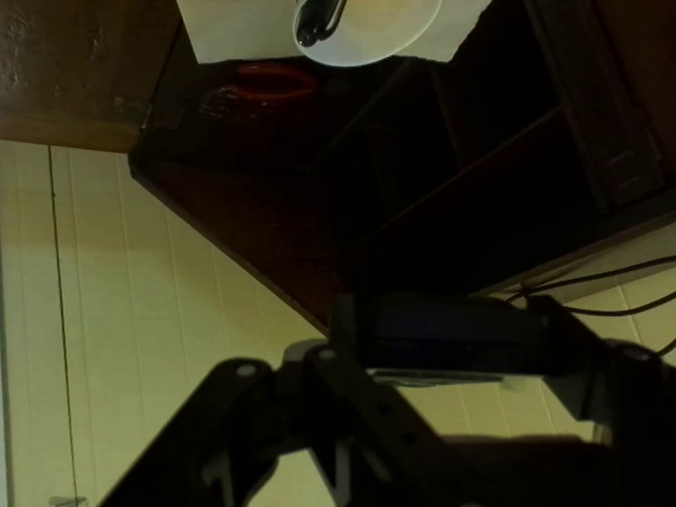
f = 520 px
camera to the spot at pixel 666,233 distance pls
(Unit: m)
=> Approx. 0.361 m
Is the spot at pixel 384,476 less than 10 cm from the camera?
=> Yes
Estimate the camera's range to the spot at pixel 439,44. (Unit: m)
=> Approx. 0.492 m
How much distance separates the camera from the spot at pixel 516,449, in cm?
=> Approx. 9.3 cm
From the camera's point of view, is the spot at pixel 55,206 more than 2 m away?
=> No
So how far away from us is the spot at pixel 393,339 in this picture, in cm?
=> Approx. 14.1 cm
